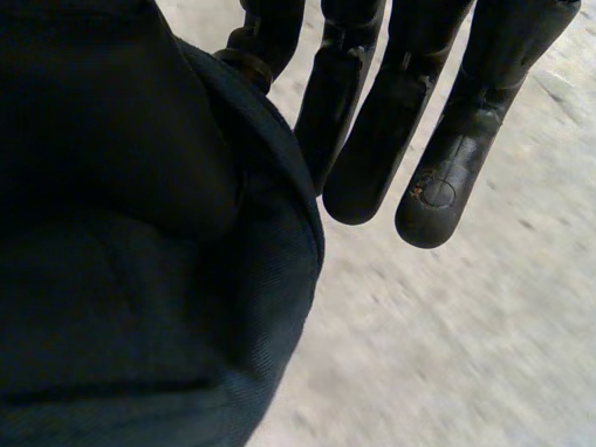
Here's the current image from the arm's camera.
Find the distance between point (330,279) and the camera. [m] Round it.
Roughly 0.53 meters

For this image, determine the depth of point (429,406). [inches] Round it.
Roughly 20 inches

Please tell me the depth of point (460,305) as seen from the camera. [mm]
Roughly 517 millimeters

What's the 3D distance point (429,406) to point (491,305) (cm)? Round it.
Roughly 13 centimeters

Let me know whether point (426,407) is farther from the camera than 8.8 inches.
Yes

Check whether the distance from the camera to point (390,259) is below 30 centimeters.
No

